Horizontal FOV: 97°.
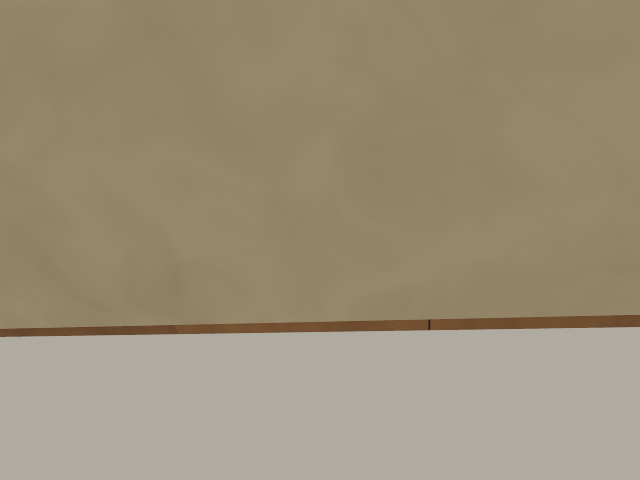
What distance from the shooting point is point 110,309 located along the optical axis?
118.0 centimetres

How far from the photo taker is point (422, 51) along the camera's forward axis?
663 millimetres

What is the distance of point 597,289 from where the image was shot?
86.4 cm

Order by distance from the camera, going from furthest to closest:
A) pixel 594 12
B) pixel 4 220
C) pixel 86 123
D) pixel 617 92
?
pixel 4 220 > pixel 86 123 > pixel 617 92 > pixel 594 12

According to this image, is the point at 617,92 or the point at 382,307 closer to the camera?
the point at 617,92

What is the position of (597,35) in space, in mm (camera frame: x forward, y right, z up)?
(611, 596, 439)

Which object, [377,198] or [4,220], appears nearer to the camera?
[377,198]

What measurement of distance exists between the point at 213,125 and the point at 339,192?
40.1cm

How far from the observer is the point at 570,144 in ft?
2.318

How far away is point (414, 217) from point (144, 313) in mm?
1110

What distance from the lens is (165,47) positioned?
729mm

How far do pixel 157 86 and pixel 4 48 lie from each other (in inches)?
17.25

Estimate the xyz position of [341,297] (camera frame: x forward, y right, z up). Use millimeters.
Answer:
(1001, 76, -202)

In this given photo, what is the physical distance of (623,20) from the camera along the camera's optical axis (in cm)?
59.6

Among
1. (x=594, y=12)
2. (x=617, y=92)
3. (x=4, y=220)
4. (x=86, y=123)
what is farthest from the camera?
(x=4, y=220)

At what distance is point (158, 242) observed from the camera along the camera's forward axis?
0.999 metres

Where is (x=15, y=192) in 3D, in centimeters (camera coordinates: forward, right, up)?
(98.5, -105.3, 16.4)

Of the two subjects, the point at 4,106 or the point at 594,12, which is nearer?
the point at 594,12

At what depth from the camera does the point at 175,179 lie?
34.87 inches

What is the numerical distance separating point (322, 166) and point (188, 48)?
44.8 centimetres

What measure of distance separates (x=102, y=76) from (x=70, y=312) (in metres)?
0.996

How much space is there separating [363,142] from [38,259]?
130.5 centimetres

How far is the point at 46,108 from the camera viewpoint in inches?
33.05
